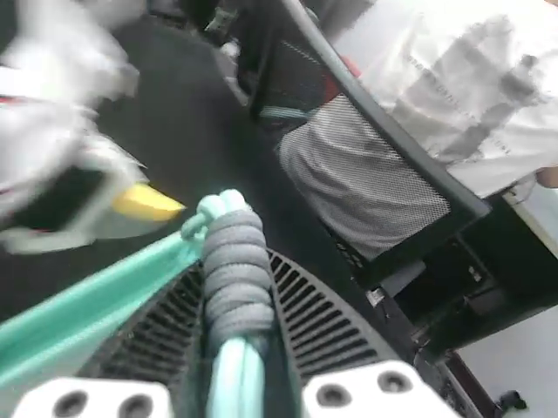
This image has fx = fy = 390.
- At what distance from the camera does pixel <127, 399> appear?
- approx. 2.7 in
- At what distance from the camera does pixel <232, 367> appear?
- approx. 3.5 in
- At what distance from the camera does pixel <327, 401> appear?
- approx. 3.0 in
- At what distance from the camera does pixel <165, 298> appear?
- approx. 4.1 in
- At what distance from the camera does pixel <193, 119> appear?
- approx. 20.8 in
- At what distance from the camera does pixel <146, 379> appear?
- approx. 3.1 in
